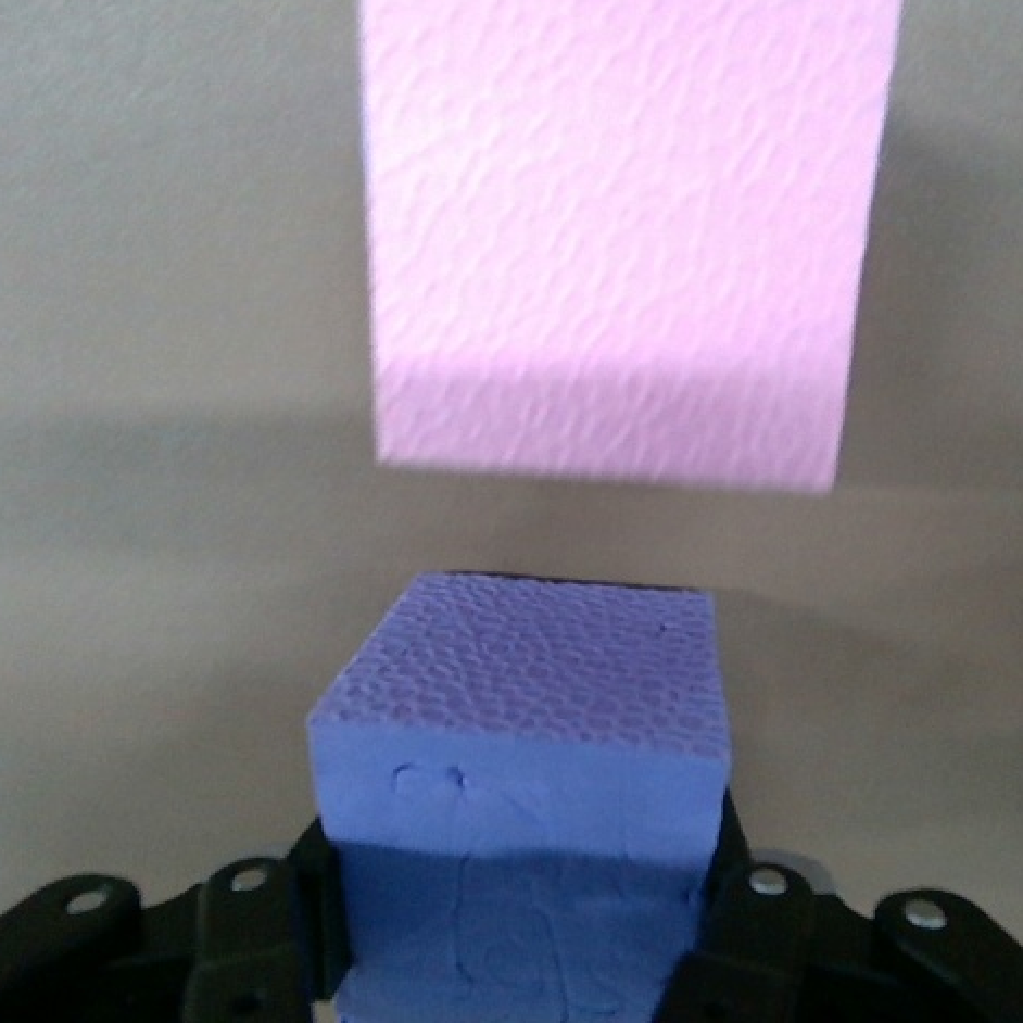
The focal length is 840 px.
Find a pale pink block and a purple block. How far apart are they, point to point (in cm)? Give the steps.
Pale pink block: at (620, 170), depth ≈ 10.2 cm
Purple block: at (520, 746), depth ≈ 10.9 cm
Difference in the image plane ≈ 7.3 cm
Depth difference = 10.9 - 10.2 = 0.7 cm
Total distance = sqrt(difference in the image plane^2 + depth difference^2) = sqrt(7.3^2 + 0.7^2) = 7.3 cm
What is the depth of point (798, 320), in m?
0.11
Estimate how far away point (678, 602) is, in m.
0.16
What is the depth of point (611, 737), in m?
0.11
